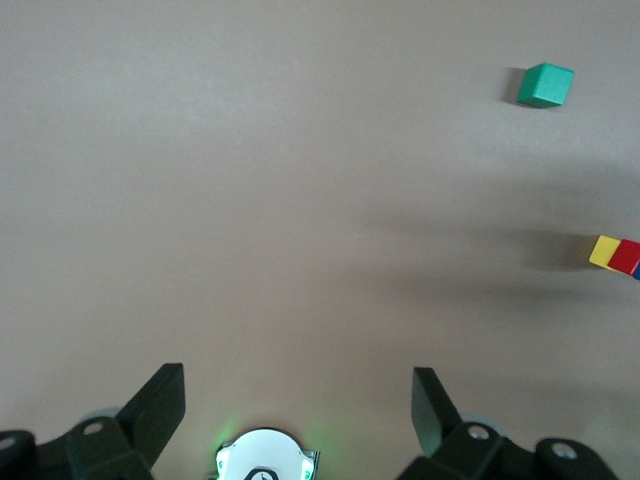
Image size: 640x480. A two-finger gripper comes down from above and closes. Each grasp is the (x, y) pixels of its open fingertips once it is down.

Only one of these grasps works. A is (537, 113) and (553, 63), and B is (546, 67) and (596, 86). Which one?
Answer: A

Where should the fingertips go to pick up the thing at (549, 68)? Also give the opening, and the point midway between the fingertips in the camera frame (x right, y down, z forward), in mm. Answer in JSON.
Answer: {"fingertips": [[540, 118], [542, 55]], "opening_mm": 90, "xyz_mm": [335, -240, 588]}

